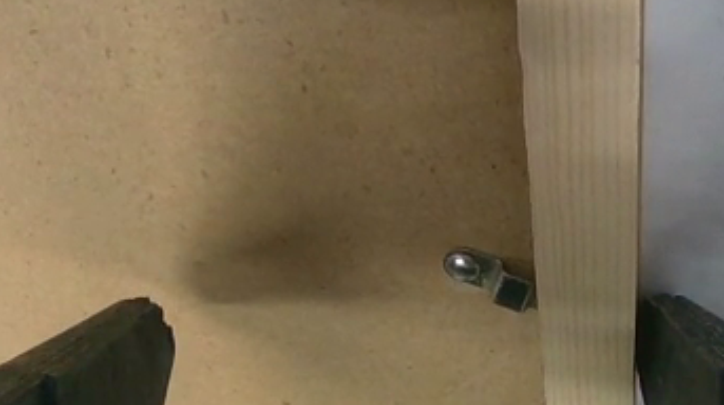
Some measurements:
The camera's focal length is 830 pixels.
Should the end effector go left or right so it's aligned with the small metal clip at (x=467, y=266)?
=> right
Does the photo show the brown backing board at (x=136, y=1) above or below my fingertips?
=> above
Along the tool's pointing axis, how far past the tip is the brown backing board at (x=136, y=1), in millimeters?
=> 29 millimeters
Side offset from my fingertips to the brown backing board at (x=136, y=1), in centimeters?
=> 4.1 centimeters to the left
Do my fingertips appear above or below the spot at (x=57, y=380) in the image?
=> above
